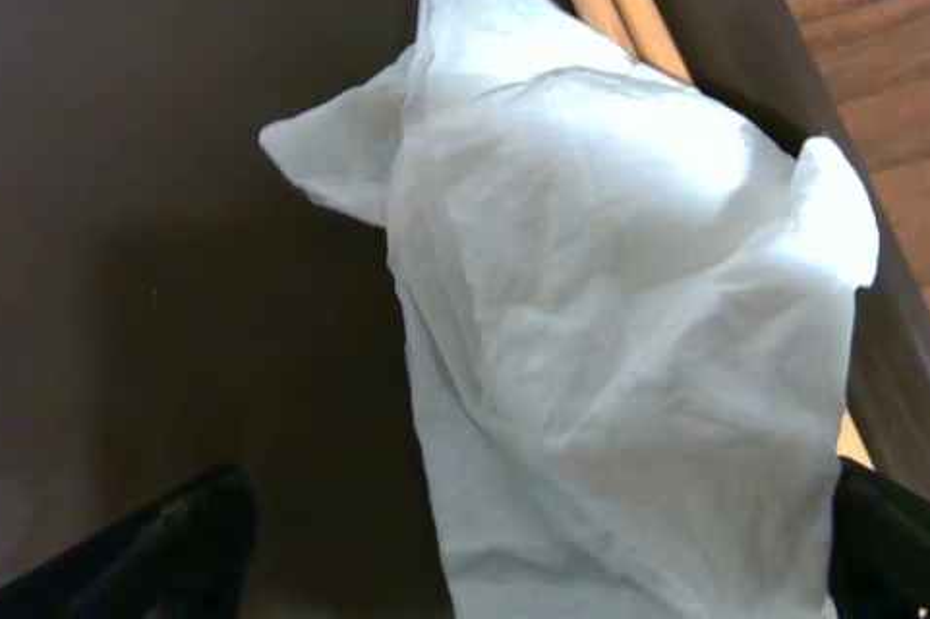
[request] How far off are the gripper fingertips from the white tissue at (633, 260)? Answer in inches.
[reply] My estimate: 1.5 in.
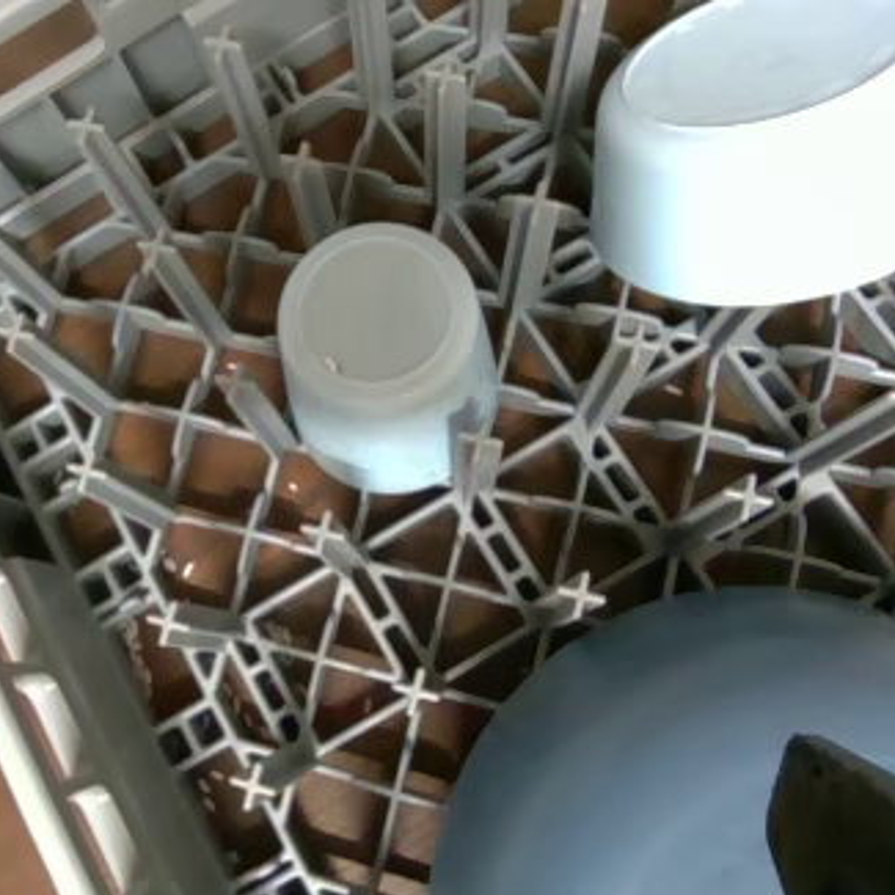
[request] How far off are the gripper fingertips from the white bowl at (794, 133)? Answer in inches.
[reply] My estimate: 8.9 in.
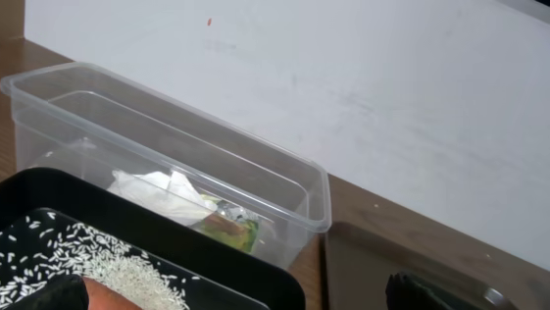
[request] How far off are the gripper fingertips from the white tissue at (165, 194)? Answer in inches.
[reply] My estimate: 8.8 in.
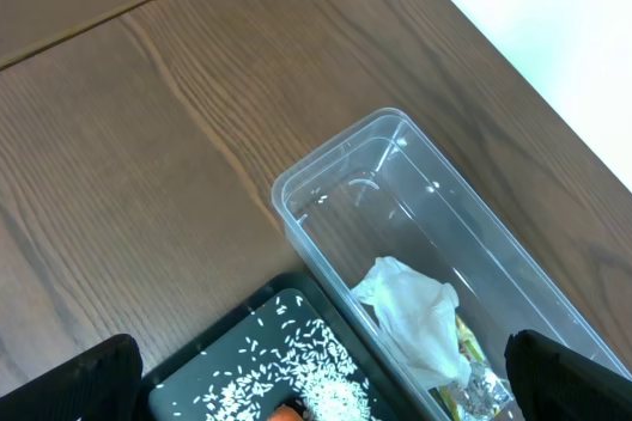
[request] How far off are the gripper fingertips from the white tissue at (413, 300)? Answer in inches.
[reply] My estimate: 11.0 in.
